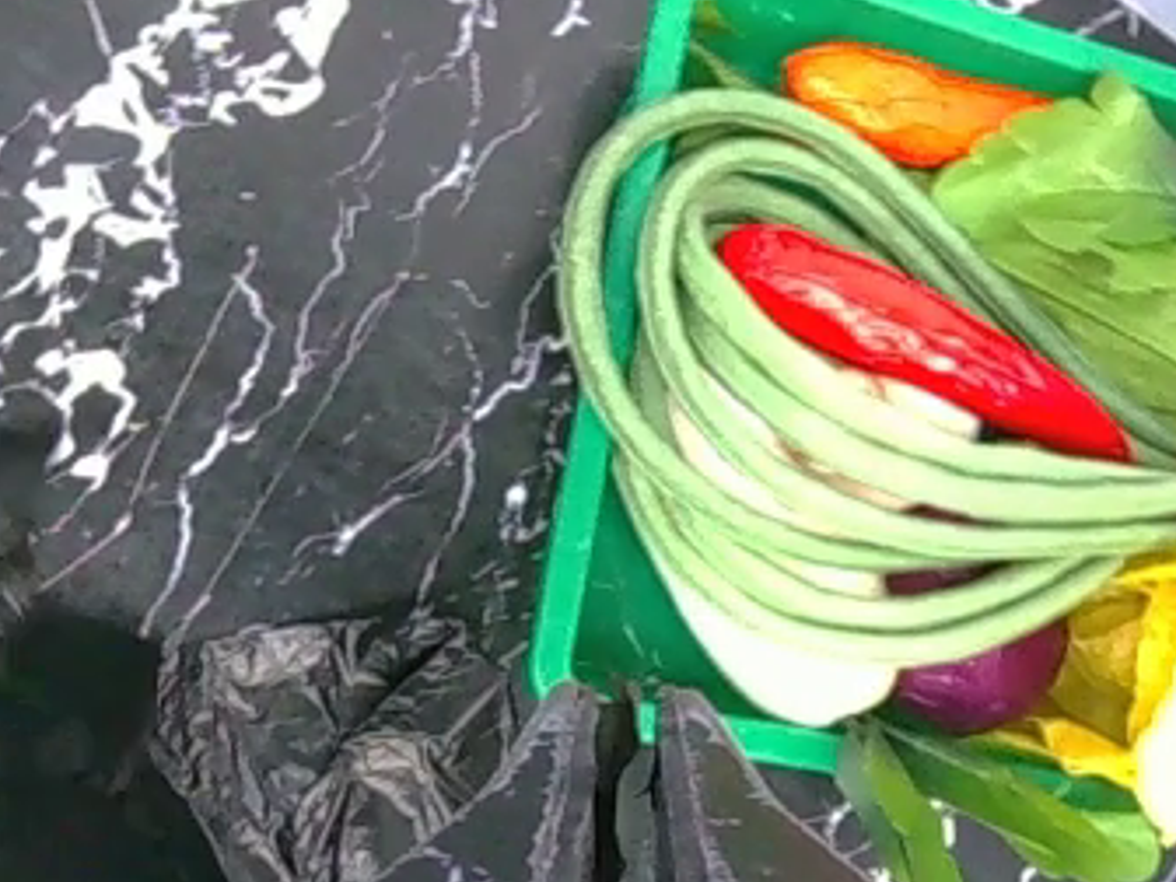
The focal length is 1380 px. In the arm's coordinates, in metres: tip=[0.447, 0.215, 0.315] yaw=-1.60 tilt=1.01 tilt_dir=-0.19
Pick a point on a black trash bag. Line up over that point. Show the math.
Black trash bag: pixel (320, 743)
Where the gripper would land: (409, 717)
Offset right in the image ≈ -0.028 m
Offset up in the image ≈ -0.008 m
Image right, in the arm's axes = (cos(yaw), sin(yaw)) = (cos(-1.60), sin(-1.60)) = (-0.029, -1.000)
Image up, in the arm's axes = (-sin(yaw), cos(yaw)) = (1.000, -0.029)
Move = offset right · image right + offset up · image up = -0.028 · (-0.029, -1.000) + (-0.008) · (1.000, -0.029) = (-0.007, 0.028) m
New position = tip + move = (0.447, 0.215) + (-0.007, 0.028) = (0.440, 0.243) m
Distance to move = √((-0.007)² + 0.028²) = 0.029 m
Already lined up (within 0.02 m)? 0.029 ≥ 0.02, so no
